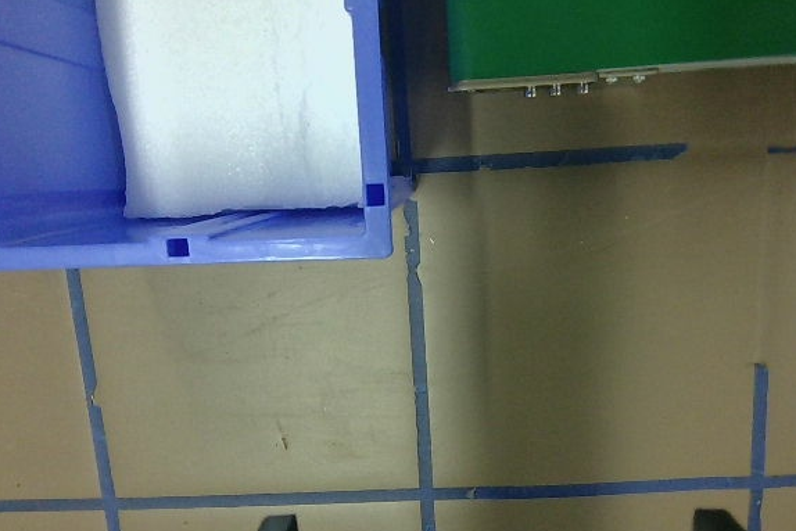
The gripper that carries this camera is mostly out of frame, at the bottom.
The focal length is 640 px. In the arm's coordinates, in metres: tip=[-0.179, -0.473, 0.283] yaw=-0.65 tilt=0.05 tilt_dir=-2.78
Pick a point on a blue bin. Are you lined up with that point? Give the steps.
Blue bin: at (58, 171)
Going straight down, the gripper lands at: (471, 316)
Error right in the picture ≈ -0.229 m
Error up in the picture ≈ 0.101 m
Picture right, in the arm's axes = (cos(yaw), sin(yaw)) = (cos(-0.65), sin(-0.65)) = (0.796, -0.605)
Picture up, in the arm's axes = (-sin(yaw), cos(yaw)) = (0.605, 0.796)
Move = error right * picture right + error up * picture up = -0.229 * (0.796, -0.605) + 0.101 * (0.605, 0.796) = (-0.121, 0.219) m
Target = tip + move = (-0.179, -0.473) + (-0.121, 0.219) = (-0.300, -0.254) m
Length of the move = sqrt((-0.121)^2 + 0.219^2) = 0.250 m
Lined up (within 0.02 m)? 0.250 >= 0.02, so no
